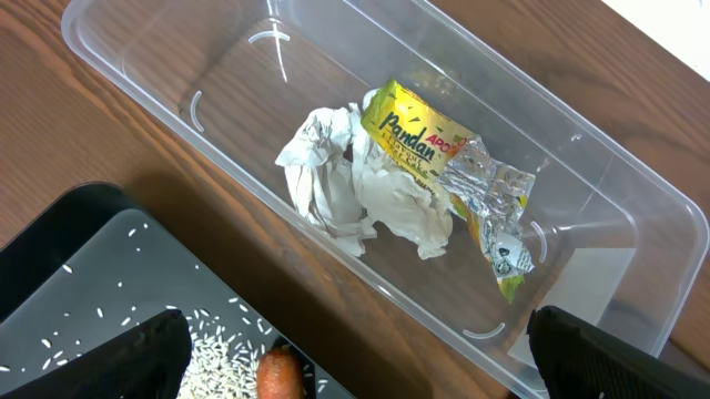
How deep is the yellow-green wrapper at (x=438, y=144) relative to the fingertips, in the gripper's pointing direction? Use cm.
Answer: about 16 centimeters
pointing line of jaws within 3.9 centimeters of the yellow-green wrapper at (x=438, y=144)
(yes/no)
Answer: no
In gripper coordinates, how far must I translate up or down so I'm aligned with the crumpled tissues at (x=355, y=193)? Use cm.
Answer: down: 3 centimeters
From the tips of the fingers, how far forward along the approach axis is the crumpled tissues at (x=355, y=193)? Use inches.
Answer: about 6 inches
